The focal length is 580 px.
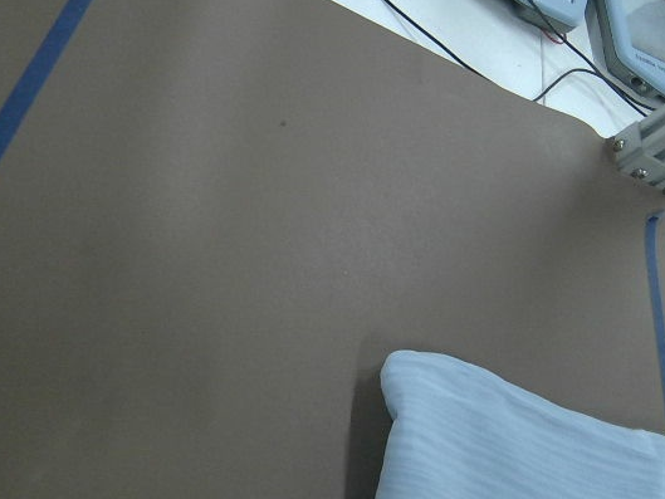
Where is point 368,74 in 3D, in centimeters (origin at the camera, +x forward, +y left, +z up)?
(37.5, -2.3, 11.1)

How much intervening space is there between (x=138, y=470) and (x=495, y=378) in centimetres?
18.2

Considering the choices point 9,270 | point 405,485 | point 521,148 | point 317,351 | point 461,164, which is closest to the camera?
point 9,270

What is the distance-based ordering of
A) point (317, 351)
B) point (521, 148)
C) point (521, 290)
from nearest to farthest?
point (317, 351)
point (521, 290)
point (521, 148)

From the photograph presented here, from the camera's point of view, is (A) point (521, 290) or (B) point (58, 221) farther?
(A) point (521, 290)

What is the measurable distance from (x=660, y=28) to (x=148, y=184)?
29.73 inches

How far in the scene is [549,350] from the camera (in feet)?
1.12

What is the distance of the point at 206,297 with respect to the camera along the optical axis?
0.26 meters

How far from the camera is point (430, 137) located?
374mm

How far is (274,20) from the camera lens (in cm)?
35.8

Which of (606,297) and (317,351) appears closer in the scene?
(317,351)

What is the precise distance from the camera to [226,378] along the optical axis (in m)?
0.25

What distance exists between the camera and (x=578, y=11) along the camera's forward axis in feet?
2.26

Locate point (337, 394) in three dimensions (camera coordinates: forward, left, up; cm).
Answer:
(27.1, -0.2, -6.7)

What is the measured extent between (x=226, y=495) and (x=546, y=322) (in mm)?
213

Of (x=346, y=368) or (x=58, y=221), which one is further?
(x=346, y=368)

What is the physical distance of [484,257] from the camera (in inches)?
13.78

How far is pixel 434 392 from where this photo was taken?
0.28m

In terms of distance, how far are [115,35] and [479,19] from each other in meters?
0.46

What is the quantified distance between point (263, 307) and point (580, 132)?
0.30 metres

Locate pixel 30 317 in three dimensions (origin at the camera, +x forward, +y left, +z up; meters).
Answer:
(0.226, 0.119, -0.027)

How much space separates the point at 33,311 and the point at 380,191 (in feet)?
0.63

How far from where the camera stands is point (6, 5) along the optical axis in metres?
0.28
